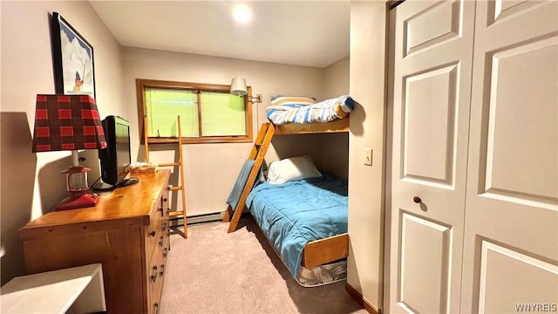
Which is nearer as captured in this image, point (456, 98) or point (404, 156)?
point (456, 98)

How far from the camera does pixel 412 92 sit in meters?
1.20

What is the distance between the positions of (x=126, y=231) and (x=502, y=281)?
1601mm

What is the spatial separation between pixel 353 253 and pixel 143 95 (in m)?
2.96

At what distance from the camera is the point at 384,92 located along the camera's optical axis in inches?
52.6

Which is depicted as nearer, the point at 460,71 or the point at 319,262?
the point at 460,71

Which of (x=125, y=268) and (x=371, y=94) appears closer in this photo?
(x=125, y=268)

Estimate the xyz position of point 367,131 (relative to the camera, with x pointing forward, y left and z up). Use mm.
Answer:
(1476, -573, 167)

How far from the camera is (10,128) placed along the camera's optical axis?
3.26 feet

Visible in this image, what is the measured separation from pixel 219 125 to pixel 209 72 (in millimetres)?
714

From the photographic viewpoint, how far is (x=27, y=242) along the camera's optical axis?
95cm

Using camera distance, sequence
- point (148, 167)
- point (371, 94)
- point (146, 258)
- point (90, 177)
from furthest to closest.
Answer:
1. point (148, 167)
2. point (90, 177)
3. point (371, 94)
4. point (146, 258)

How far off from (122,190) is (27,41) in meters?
0.91

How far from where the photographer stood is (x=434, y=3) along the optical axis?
1.06m

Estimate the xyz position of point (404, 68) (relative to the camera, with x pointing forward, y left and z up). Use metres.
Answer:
(1.23, -0.68, 0.48)

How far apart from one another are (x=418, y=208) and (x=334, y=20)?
1.88 meters

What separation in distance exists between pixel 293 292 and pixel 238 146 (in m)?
2.08

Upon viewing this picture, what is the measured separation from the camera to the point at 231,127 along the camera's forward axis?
10.9 ft

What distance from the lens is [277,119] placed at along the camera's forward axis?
2850 mm

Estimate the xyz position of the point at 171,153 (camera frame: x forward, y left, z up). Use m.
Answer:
(3.05, 1.44, 0.04)

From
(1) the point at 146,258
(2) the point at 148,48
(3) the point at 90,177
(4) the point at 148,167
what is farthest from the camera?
(2) the point at 148,48

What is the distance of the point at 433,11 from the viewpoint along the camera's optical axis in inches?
42.1

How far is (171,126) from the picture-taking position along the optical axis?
3.06 metres
